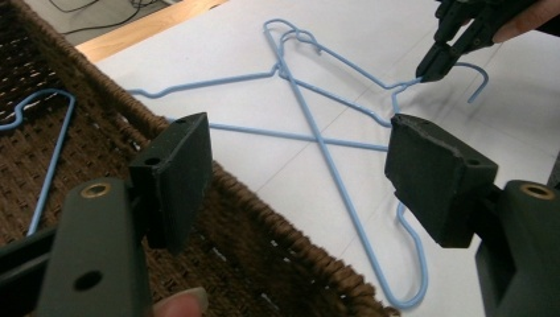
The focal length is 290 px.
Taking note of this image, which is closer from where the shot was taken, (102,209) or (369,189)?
(102,209)

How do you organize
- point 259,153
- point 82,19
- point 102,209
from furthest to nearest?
point 82,19
point 259,153
point 102,209

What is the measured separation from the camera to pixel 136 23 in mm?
479

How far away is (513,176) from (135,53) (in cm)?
47.0

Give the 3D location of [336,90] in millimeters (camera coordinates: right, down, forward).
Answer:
(70, -82, 348)

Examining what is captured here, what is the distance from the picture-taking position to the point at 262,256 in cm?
15.3

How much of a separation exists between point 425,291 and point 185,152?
0.692ft

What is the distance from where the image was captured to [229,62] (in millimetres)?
380

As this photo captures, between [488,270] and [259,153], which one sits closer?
[488,270]

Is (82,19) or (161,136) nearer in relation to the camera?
(161,136)

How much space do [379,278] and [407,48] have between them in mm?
331

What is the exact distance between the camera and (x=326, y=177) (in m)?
0.272

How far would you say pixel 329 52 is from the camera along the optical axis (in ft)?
1.286

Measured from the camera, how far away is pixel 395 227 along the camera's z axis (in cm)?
24.2

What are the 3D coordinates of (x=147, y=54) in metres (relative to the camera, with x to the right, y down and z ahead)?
(-0.180, -0.141, 0.390)

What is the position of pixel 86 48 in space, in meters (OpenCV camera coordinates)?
(-0.291, -0.166, 0.430)

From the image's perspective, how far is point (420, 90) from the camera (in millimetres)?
351

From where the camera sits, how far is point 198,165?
0.102 metres

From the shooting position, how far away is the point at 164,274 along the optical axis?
21.5cm

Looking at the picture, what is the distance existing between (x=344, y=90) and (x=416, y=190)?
27.2 cm

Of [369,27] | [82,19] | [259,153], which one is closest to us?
[259,153]

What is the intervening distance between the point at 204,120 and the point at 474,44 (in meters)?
0.286

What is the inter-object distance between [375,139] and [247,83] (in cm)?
16.7
